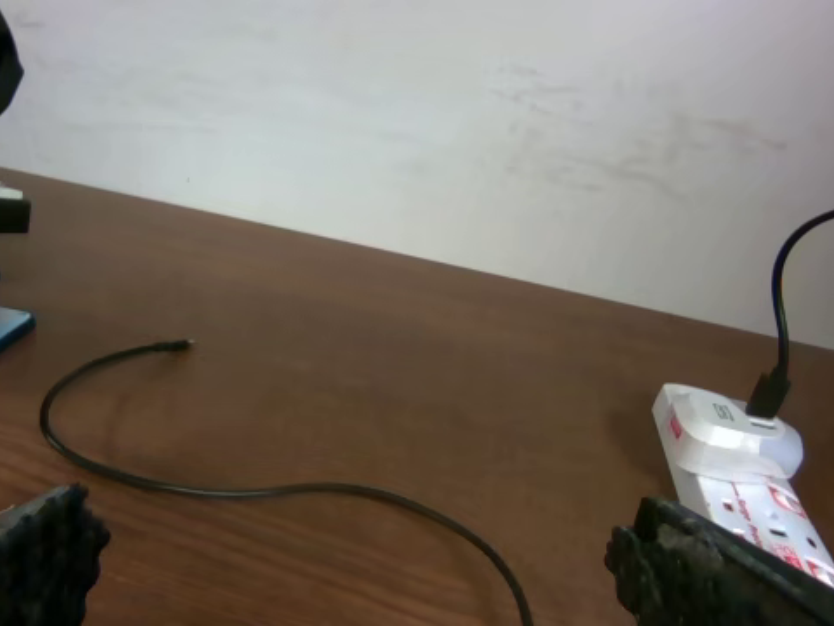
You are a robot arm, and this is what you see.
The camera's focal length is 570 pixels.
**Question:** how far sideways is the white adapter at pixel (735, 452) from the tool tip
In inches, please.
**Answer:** Roughly 8.4 inches right.

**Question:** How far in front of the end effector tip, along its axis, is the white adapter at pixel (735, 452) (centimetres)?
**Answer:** Looks like 19.0 centimetres.

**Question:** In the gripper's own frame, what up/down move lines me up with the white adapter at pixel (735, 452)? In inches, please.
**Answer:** You'd move 5.4 inches down.

